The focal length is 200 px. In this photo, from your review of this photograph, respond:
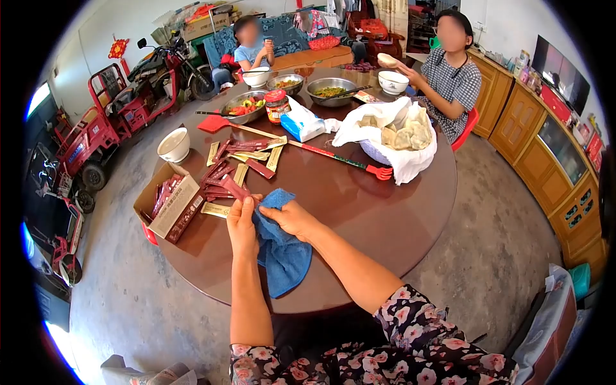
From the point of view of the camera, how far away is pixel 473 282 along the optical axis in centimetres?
72.4

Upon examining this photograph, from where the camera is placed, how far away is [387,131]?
498mm

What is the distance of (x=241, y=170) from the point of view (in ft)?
1.66

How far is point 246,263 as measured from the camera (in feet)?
1.05

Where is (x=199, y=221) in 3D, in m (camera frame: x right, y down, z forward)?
(-0.330, 0.076, 0.481)

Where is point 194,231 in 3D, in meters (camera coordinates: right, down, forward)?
(-0.343, 0.104, 0.471)

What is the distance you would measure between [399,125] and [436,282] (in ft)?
2.63

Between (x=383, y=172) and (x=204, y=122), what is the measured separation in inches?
28.31

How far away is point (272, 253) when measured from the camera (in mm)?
382

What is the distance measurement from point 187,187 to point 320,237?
34.1 cm

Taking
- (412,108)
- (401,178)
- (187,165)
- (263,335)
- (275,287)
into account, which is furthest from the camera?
(187,165)

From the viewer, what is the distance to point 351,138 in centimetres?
43.2

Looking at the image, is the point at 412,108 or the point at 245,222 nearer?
the point at 245,222

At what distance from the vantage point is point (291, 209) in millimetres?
355

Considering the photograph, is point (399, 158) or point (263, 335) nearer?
point (263, 335)

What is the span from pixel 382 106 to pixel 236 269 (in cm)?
55.0

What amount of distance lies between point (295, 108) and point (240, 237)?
1.377 feet

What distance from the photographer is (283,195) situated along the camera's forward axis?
1.186 feet

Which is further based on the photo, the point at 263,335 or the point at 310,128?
the point at 310,128

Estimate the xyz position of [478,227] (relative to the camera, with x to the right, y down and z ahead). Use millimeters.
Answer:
(980, 196, 872)

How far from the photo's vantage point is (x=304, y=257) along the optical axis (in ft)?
1.25

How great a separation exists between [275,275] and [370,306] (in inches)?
7.47

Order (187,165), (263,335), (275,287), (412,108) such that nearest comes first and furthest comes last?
1. (263,335)
2. (275,287)
3. (412,108)
4. (187,165)
